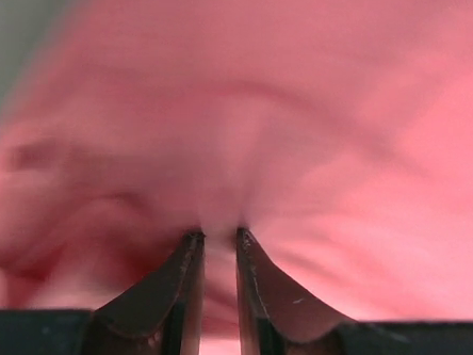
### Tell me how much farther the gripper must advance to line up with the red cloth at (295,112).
0.016 meters

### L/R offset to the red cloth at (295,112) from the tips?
right by 0.023 meters

